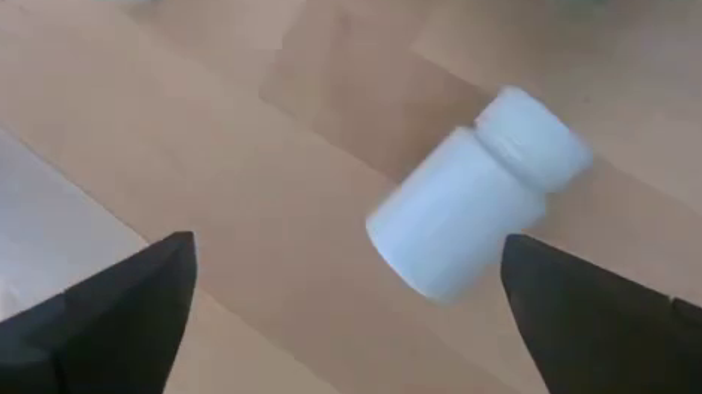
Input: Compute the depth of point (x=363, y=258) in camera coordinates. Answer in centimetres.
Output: 21.2 centimetres, roughly.
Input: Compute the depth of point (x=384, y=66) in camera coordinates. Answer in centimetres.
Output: 19.8 centimetres, roughly.
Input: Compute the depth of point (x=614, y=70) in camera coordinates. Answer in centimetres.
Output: 18.1 centimetres, roughly.
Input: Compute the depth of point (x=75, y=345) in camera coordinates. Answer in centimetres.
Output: 5.6 centimetres, roughly.
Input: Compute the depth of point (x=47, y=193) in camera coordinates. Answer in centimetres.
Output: 24.6 centimetres, roughly.
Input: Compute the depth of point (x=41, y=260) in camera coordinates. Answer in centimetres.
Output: 25.3 centimetres, roughly.
